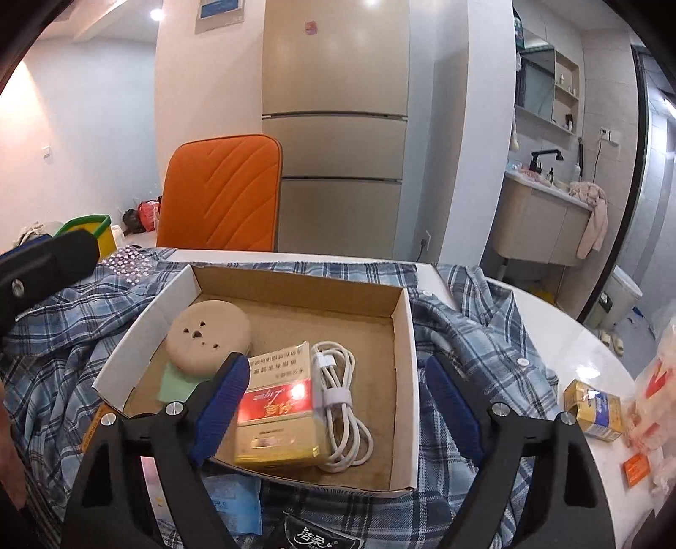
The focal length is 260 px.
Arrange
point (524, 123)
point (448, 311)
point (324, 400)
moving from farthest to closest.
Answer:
1. point (524, 123)
2. point (448, 311)
3. point (324, 400)

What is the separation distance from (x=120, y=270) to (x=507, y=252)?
1.455 metres

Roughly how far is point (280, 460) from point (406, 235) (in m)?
1.590

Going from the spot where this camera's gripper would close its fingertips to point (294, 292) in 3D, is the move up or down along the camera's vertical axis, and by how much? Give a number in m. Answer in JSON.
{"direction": "up", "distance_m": 0.029}

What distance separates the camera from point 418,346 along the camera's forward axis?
0.756 ft

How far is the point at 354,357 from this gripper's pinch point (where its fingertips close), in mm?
101

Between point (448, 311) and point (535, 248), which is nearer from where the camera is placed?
point (448, 311)

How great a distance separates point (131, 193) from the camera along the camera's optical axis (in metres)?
2.170

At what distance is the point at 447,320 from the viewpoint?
21.8cm

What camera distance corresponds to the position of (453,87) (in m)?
0.819

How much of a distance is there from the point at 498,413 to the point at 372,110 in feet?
3.079

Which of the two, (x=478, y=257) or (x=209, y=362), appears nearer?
(x=209, y=362)

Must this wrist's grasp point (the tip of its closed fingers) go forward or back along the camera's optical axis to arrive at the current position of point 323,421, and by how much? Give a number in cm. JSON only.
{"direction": "forward", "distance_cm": 2.5}

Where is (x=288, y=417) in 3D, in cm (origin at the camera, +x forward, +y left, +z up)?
(14.2, 3.0, -8.1)

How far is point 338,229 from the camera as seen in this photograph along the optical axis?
101.3 centimetres

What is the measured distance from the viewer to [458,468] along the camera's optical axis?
0.131 meters

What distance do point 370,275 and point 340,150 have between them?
0.676 metres

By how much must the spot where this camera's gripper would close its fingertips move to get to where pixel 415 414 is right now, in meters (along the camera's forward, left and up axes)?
(0.012, -0.047, -0.044)

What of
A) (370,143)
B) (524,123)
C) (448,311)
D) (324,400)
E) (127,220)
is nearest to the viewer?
(324,400)

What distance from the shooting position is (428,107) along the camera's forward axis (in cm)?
112.3

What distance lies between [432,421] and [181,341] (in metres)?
0.216

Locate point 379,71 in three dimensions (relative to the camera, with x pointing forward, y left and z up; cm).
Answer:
(65.7, -14.4, 72.9)

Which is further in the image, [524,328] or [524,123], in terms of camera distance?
[524,123]

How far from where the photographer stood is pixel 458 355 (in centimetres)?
19.3

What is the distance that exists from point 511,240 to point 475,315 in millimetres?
1093

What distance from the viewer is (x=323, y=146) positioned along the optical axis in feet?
2.715

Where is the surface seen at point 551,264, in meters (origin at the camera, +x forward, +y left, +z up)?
(1.519, -1.678, 0.154)
